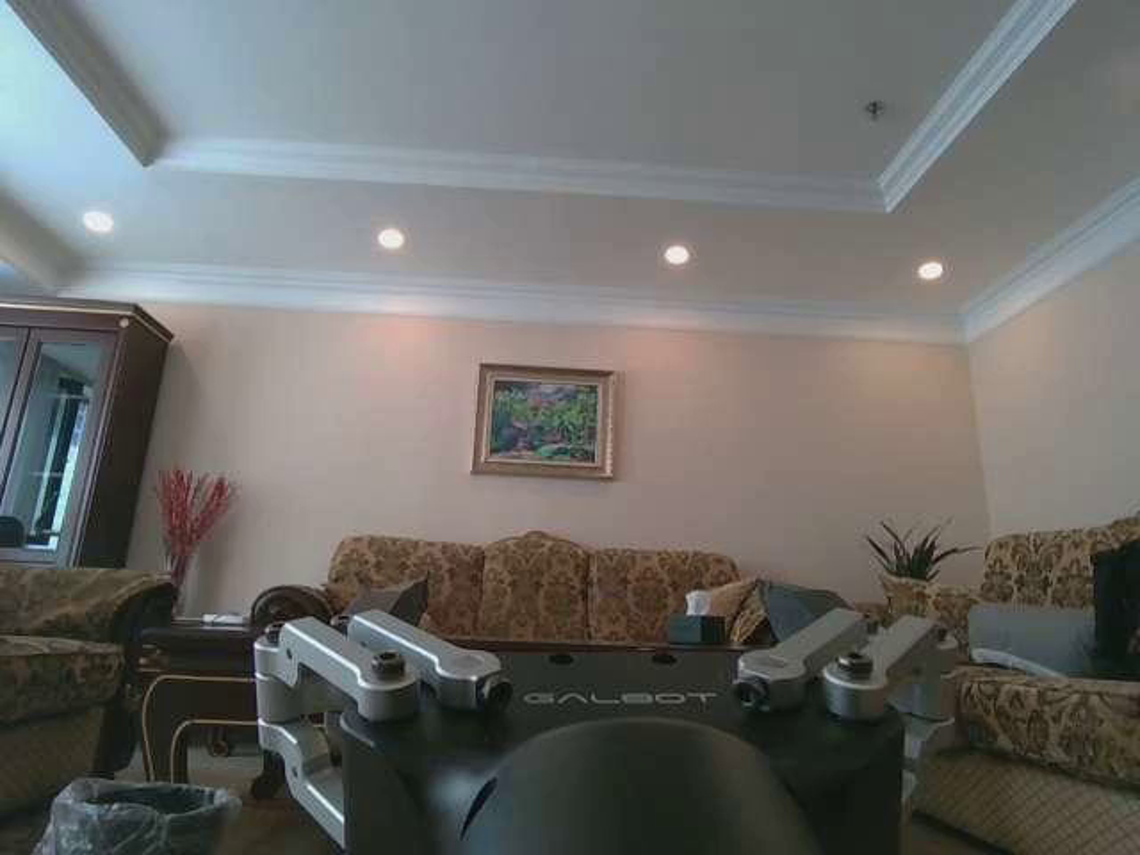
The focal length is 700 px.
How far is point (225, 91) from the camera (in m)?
2.87
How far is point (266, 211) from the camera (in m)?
3.52
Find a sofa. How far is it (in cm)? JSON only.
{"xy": [535, 586], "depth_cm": 343.2}
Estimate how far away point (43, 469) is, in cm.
340.6
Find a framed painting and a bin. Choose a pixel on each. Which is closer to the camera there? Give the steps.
Framed painting: pixel (545, 419), depth: about 397.7 cm
Bin: pixel (134, 820), depth: about 98.9 cm
Comparison: 98.9 < 397.7
Answer: bin
